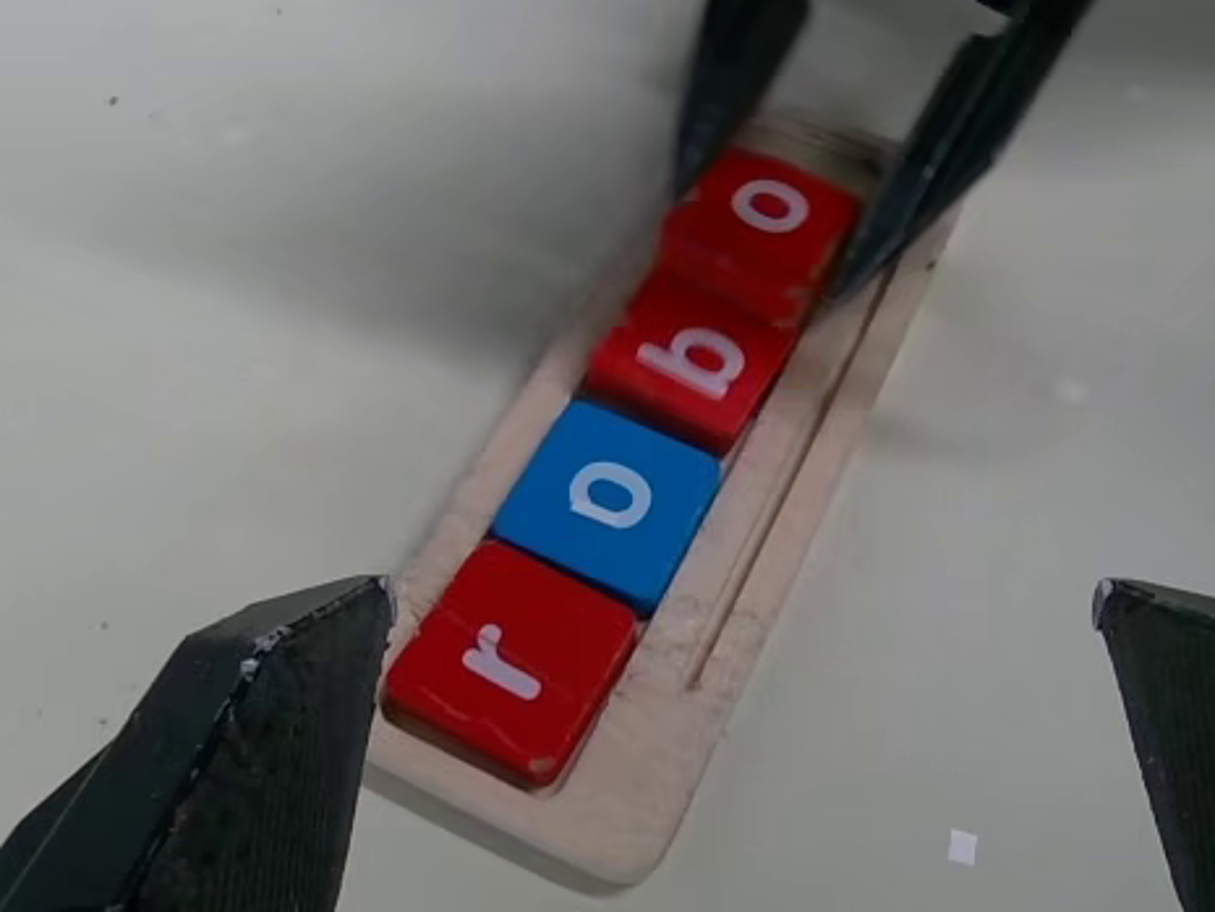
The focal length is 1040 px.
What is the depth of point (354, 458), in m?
0.183
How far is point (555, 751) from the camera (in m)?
0.156
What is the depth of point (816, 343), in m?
0.198
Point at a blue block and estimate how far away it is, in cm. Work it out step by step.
Position in the image: (610, 503)
Opposite edges: (533, 459), (690, 543)
Apparent size = √((690 - 533)² + (543 - 459)²) = 178 px
Physical size ≈ 3.1 cm
Depth = focal length · physical size / apparent size = 1040 · 3.1 / 178 = 18.1 cm
